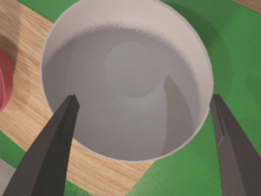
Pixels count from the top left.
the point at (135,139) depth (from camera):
25.9 centimeters
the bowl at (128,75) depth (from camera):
26.5 centimeters
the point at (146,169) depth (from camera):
33.1 centimeters
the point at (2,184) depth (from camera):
59.5 centimeters
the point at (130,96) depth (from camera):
27.6 centimeters
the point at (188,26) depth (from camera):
15.8 centimeters
